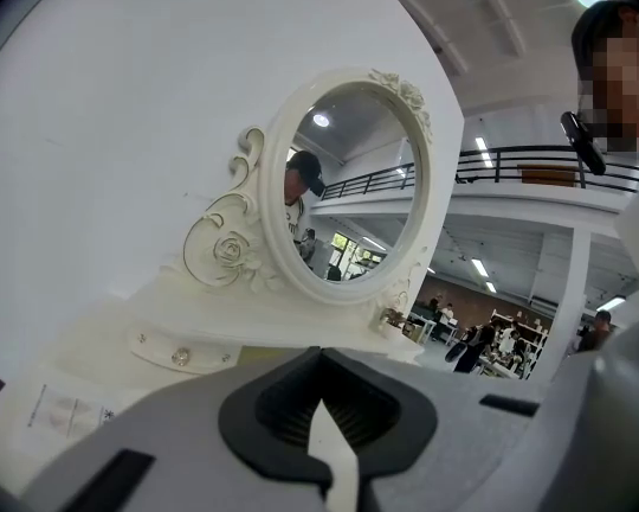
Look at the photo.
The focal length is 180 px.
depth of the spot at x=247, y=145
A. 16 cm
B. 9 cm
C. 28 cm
C
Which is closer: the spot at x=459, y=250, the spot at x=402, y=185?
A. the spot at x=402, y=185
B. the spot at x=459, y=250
A
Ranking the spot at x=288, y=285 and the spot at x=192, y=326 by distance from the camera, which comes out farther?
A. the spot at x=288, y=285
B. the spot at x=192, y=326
A
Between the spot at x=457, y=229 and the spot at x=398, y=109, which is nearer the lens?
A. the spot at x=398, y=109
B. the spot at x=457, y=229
A
